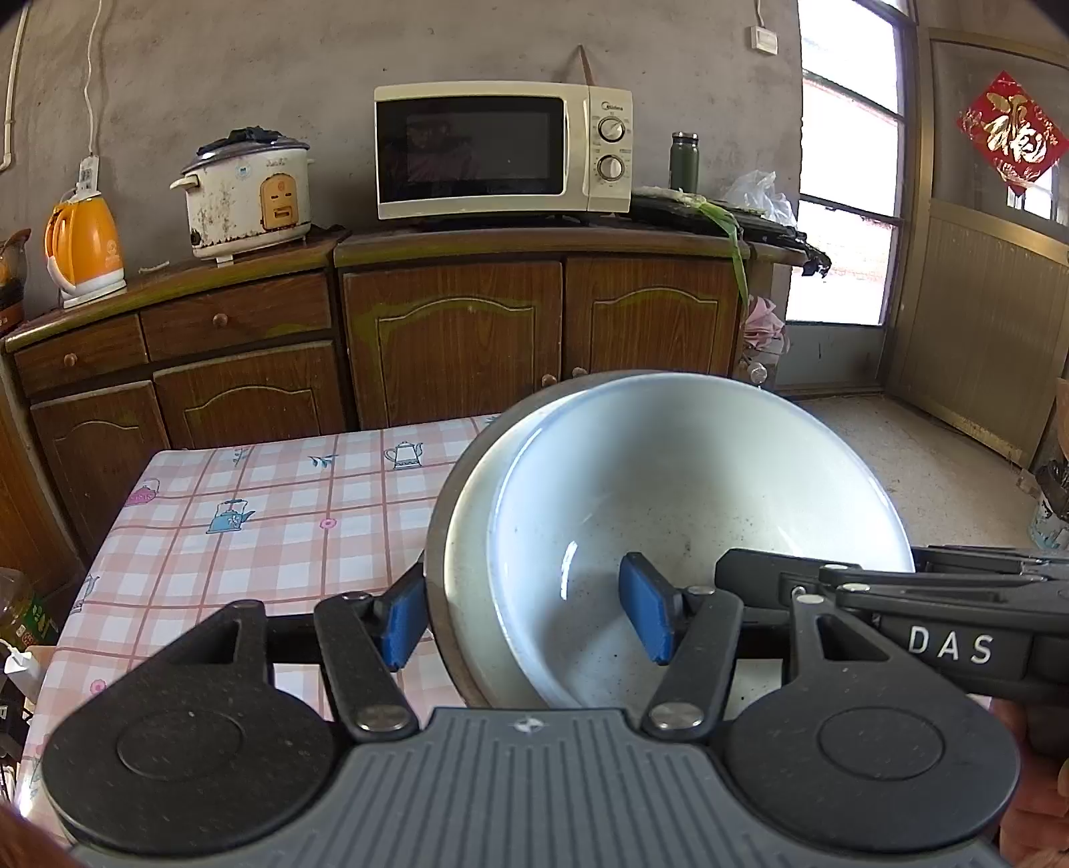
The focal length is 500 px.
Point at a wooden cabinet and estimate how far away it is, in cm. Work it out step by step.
Location: (455, 334)
Edges: (350, 351), (561, 330)
Apparent span = √((561 - 350)² + (351 - 330)²) = 212 px
Real span ≈ 35.4 cm
Distance = focal length × real span / apparent span = 500 × 35.4 / 212 = 83.5 cm
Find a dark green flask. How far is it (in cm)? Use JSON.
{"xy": [683, 152], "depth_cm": 91.2}
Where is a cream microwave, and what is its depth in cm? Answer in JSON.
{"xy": [502, 151], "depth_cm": 72.4}
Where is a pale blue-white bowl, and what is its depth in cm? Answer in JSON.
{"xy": [695, 495], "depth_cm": 16.2}
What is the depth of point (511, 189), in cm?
76.0
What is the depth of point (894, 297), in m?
1.722
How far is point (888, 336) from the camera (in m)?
1.816
